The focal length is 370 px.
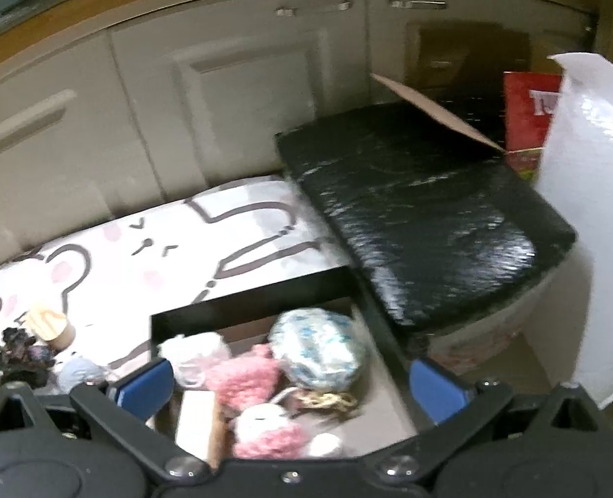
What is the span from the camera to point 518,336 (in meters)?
0.510

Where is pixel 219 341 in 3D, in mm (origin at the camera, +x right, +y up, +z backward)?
(-80, -85, -324)

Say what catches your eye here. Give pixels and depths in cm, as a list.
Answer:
- white bubble-wrap bag (607, 234): 32.1 cm
- floral pouch (316, 347): 31.1 cm
- black foil-wrapped block (426, 209): 36.6 cm
- small carton (196, 424): 24.6 cm
- black box (248, 303): 33.8 cm
- red carton (526, 120): 40.4 cm

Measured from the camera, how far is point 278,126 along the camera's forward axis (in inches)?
21.03

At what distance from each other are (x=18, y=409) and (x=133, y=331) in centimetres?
34.6

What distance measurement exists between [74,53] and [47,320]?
13.47 inches

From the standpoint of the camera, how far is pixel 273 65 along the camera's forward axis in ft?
1.530

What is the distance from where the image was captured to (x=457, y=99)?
567mm

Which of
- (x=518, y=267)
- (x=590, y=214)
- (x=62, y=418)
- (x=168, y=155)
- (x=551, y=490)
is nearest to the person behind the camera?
(x=551, y=490)

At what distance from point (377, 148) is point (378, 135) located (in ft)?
0.108

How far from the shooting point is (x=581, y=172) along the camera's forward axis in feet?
1.151

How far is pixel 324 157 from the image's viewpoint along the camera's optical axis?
17.82 inches

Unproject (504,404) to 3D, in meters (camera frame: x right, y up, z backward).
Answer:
(0.046, -0.035, -0.071)

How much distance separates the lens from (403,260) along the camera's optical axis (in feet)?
1.084

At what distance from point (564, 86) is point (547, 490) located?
1.598 ft

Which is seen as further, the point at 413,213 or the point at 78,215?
the point at 78,215

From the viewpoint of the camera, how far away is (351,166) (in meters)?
0.429

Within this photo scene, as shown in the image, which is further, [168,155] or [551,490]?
[168,155]
